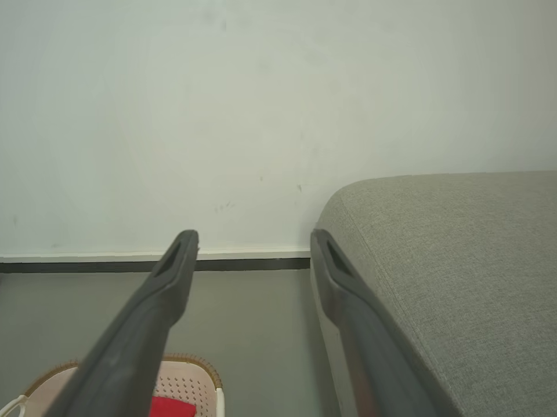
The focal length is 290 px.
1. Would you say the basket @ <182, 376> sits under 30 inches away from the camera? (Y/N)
Y
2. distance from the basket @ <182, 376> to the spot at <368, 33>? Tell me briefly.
Just about 27.3 inches.
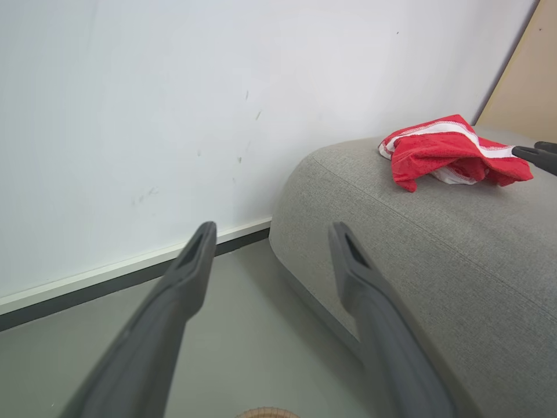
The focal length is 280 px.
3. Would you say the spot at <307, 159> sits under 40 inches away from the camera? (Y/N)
Y
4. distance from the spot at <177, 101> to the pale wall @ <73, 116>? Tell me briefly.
Just about 5.7 inches.
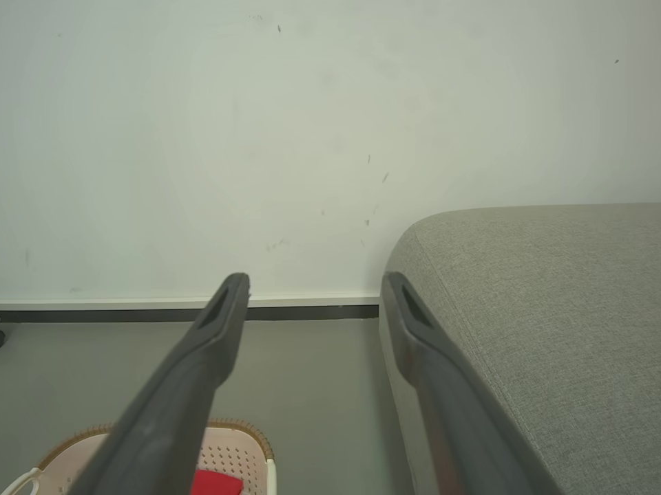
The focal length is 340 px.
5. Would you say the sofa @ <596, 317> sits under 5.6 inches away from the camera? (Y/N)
N
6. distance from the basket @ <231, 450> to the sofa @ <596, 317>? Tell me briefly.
Just about 18.0 inches.
